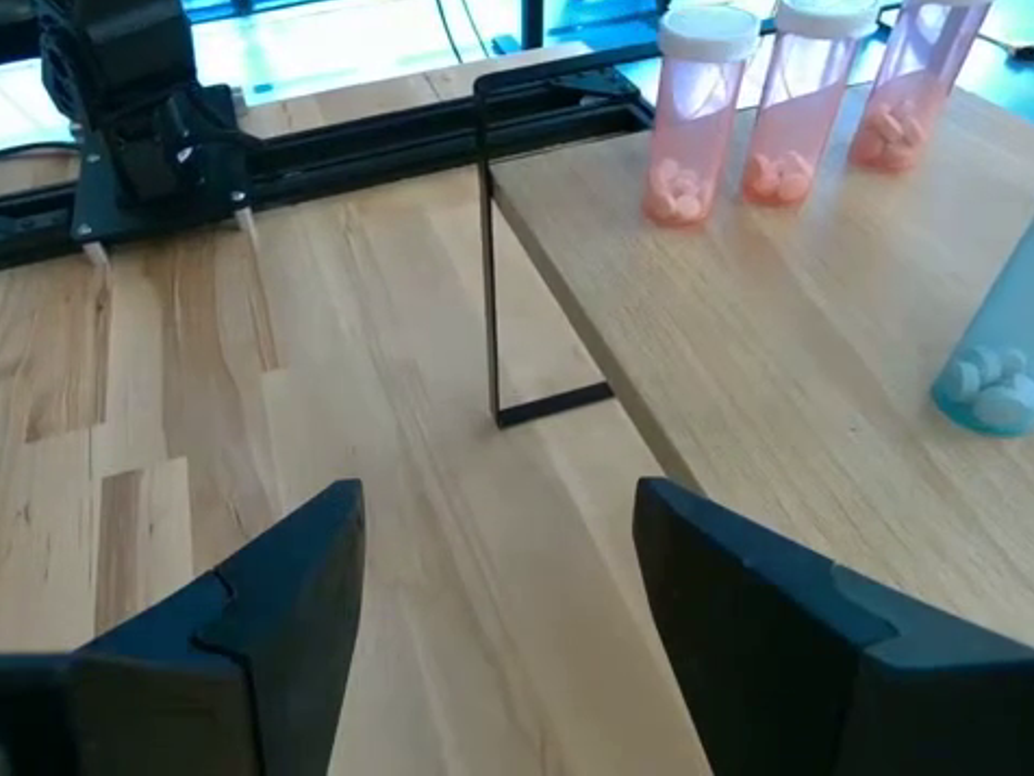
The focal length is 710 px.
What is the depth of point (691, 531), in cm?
8.6
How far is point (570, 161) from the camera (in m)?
0.264
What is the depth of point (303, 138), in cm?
56.1
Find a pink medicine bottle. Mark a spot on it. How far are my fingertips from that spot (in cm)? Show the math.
Where the fingertips would meet: pixel (513, 505), depth: about 10.9 cm
Pink medicine bottle: pixel (891, 120), depth: about 23.7 cm
Forward = object depth - fingertip depth = 23.7 - 10.9 = 12.8 cm
Right of the fingertips: about 14.1 cm
Down from the fingertips: about -10.8 cm
Straight-line distance = sqrt(forward^2 + right^2 + down^2) = sqrt(12.8^2 + 14.1^2 + (-10.8)^2) = 21.9 cm
